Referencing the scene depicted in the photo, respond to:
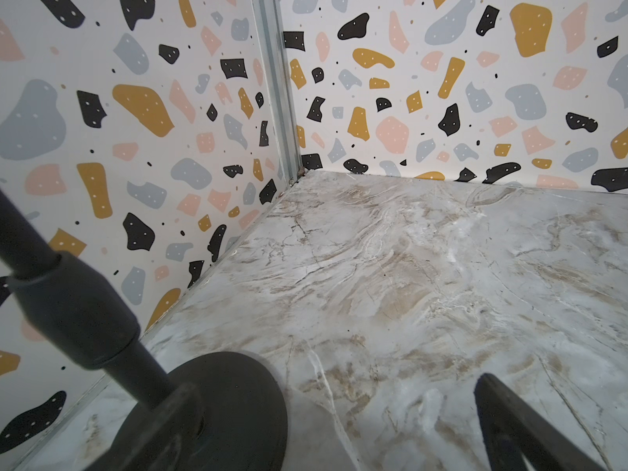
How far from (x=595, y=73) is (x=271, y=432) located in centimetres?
52.3

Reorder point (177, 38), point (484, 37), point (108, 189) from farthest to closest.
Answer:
1. point (484, 37)
2. point (177, 38)
3. point (108, 189)

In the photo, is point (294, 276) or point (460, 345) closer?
point (460, 345)

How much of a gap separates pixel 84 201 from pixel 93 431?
0.185m

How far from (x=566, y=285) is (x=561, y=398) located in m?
0.117

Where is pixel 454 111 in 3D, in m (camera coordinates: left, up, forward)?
(-0.221, 0.180, 0.409)

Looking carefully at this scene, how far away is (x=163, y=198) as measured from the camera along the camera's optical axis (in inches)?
13.18

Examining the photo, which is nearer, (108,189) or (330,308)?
(330,308)

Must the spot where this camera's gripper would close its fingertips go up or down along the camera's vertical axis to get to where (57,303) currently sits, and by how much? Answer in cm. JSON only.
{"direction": "up", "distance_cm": 3.1}

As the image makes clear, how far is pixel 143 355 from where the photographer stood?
0.130 metres

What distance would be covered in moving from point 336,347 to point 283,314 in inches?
2.52

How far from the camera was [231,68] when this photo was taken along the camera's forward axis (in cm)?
39.8

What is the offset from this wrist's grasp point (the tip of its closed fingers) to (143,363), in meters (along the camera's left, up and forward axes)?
(0.087, -0.004, 0.037)

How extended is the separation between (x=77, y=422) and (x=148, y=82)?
30.3cm

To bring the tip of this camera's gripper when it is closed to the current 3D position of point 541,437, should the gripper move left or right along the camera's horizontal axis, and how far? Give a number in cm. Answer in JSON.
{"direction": "right", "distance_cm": 5.2}

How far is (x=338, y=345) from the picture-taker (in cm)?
22.5

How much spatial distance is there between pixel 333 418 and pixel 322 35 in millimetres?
481

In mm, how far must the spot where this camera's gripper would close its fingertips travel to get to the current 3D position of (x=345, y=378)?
122

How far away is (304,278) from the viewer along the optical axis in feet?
0.967

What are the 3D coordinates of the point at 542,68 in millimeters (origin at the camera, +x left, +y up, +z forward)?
(-306, 208, 344)

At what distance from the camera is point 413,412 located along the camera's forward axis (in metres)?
0.177

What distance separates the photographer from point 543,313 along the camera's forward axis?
22.1 cm

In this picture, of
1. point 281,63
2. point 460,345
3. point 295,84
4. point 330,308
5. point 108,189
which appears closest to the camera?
point 460,345

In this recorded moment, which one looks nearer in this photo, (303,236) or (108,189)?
(108,189)

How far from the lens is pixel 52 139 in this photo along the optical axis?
238 millimetres

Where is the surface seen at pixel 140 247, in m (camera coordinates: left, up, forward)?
(0.199, -0.014, 0.316)

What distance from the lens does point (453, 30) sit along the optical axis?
36.2 cm
